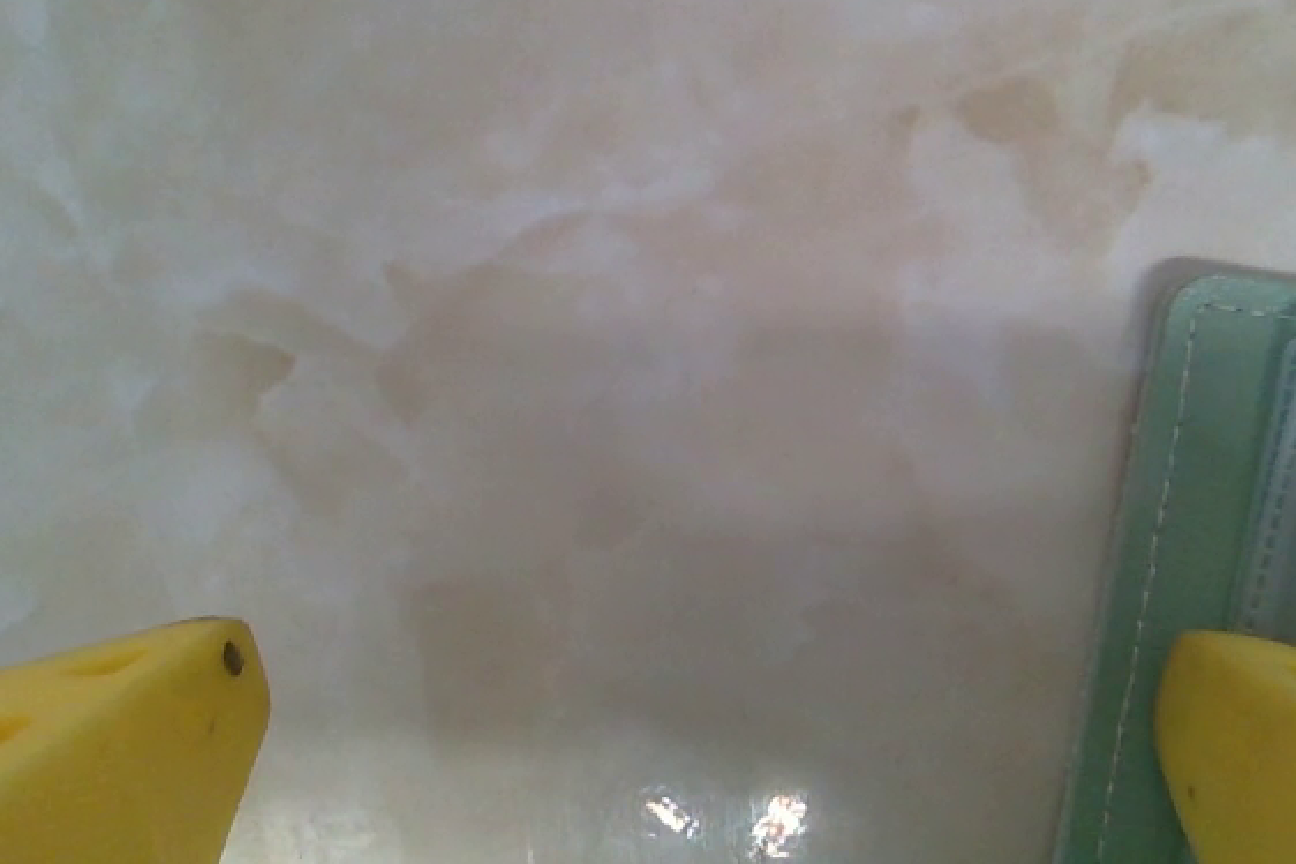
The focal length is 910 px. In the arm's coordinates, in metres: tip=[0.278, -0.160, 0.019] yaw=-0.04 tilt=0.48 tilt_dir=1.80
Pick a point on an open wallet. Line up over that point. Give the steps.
Open wallet: pixel (1200, 542)
Spot straight below the gripper: (725, 638)
Offset right in the image ≈ 0.050 m
Offset up in the image ≈ 0.014 m
Image right, in the arm's axes = (cos(yaw), sin(yaw)) = (cos(-0.04), sin(-0.04)) = (0.999, -0.040)
Image up, in the arm's axes = (-sin(yaw), cos(yaw)) = (0.040, 0.999)
Move = offset right × image right + offset up × image up = 0.050 × (0.999, -0.040) + 0.014 × (0.040, 0.999) = (0.051, 0.012) m
Goal = tip + move = (0.278, -0.160) + (0.051, 0.012) = (0.329, -0.148) m
Distance to move = √(0.051² + 0.012²) = 0.052 m
Lined up before moving (within 0.02 m)? 0.052 ≥ 0.02, so no
